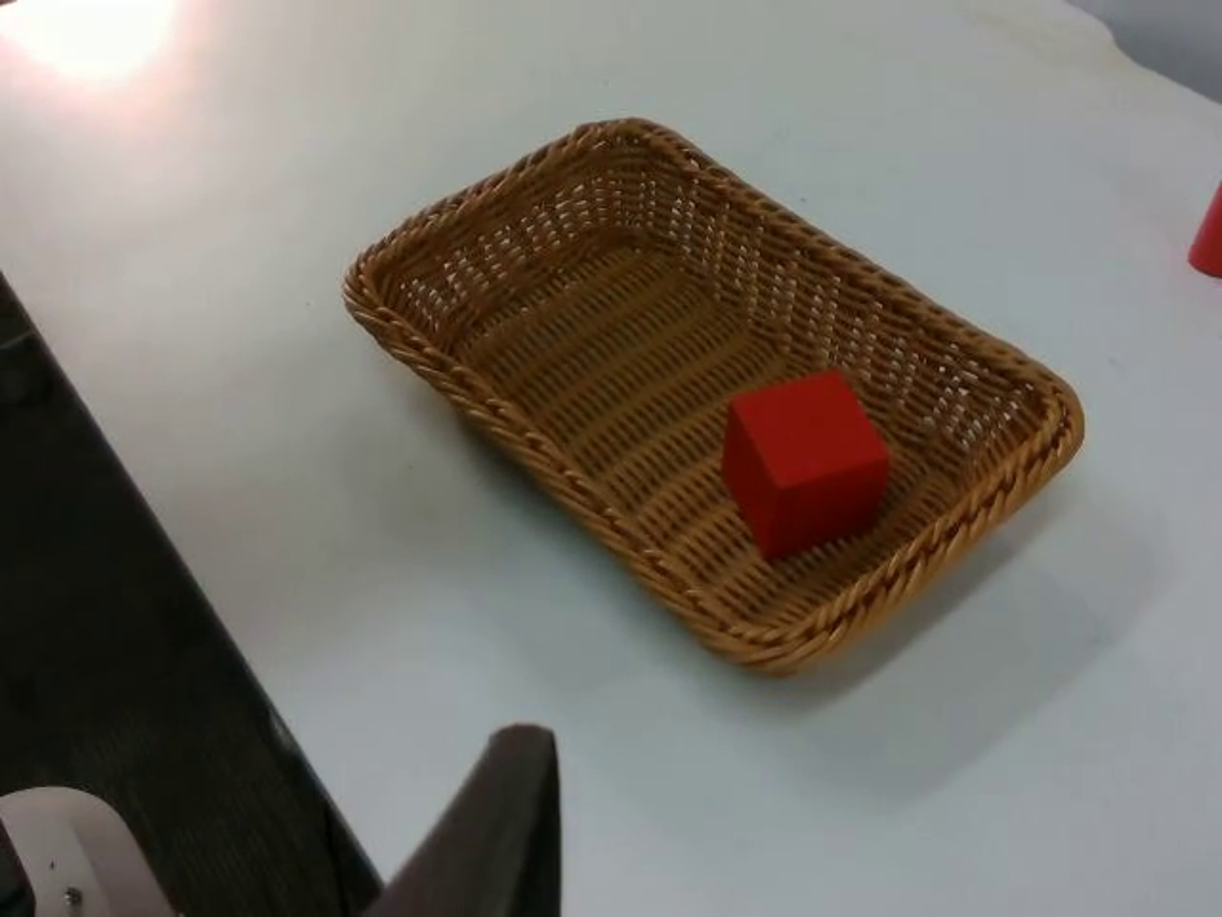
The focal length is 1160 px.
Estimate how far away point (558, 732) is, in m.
0.44
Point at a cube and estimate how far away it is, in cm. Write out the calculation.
Location: (804, 459)
Endpoints: (779, 383), (831, 541)
Size in the image = sqrt((831 - 779)^2 + (541 - 383)^2) = 166 px
Actual size: about 6.8 cm
Depth = focal length * actual size / size in the image = 1160 * 6.8 / 166 = 47.5 cm
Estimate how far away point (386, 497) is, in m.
0.52
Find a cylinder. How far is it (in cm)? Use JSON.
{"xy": [1207, 230], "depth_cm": 61.2}
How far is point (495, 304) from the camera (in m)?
0.58
